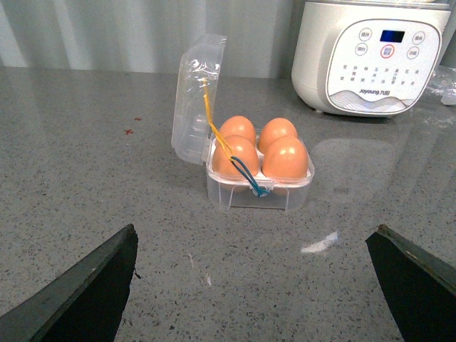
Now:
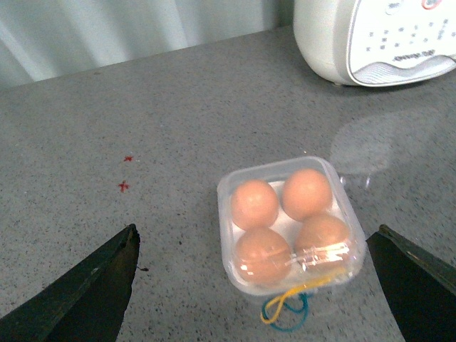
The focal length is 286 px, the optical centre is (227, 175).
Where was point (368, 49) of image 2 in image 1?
[341, 78]
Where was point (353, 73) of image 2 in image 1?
[330, 95]
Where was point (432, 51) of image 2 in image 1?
[388, 92]
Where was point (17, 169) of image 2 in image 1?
[39, 109]
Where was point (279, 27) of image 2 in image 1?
[281, 79]
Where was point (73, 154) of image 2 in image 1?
[91, 109]
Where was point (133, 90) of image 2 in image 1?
[153, 87]
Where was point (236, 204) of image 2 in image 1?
[224, 126]
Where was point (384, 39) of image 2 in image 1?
[354, 73]
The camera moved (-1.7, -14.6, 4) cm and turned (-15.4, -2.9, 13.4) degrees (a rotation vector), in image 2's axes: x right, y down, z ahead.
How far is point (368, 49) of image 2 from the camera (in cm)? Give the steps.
Match in image 1: (341, 78)
Lens distortion: small
Corrected for the turn = (341, 78) rotated by (15.4, 2.9, -13.4) degrees = (337, -54)
Disparity in y = -54 - 49 = -103 px
Pixels from centre = -54 - 175 = -229 px
Depth = (focal length * move down - pixels from centre * move ahead) / disparity = (286 * (-14.6) - (-229) * 4) / (-103) = (-4175.6 - (-916)) / (-103) = -3259.6 / (-103) = 31.6 cm
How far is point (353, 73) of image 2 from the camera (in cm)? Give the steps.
Match in image 1: (330, 95)
Lens distortion: small
Corrected for the turn = (330, 95) rotated by (15.4, 2.9, -13.4) degrees = (327, -28)
Disparity in y = -28 - 73 = -101 px
Pixels from centre = -28 - 175 = -203 px
Depth = (focal length * move down - pixels from centre * move ahead) / disparity = (286 * (-14.6) - (-203) * 4) / (-101) = (-4175.6 - (-812)) / (-101) = -3363.6 / (-101) = 33.3 cm
